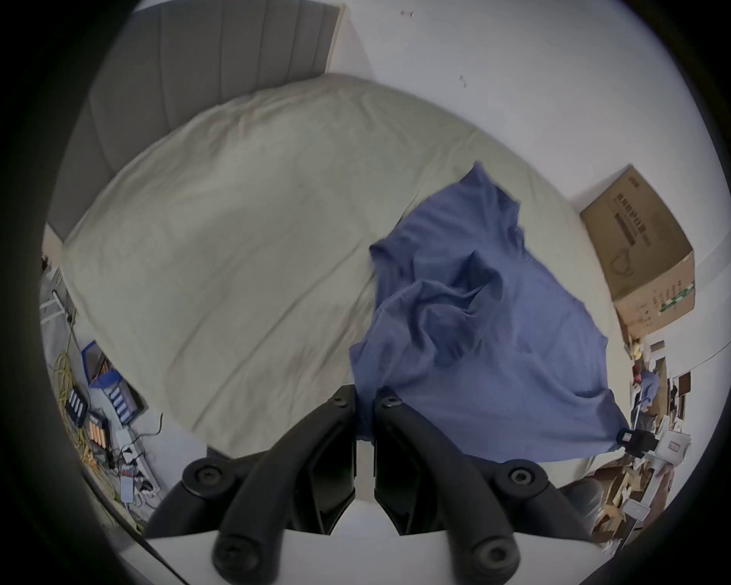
Question: Estimate the real-world distance between the spot at pixel <360, 215> and the spot at pixel <358, 477>. [cm]
Answer: 27.1 centimeters.

Question: Could you work out the distance between the spot at pixel <259, 389> and the spot at pixel <240, 303> in cm?
Answer: 7.7 centimeters.

Question: Is the spot at pixel <240, 303> more remote from the camera than the spot at pixel <284, 242>?
Answer: No.

Question: How far back from the lens is the spot at pixel <358, 477> in cm?
Answer: 13.4 centimeters.

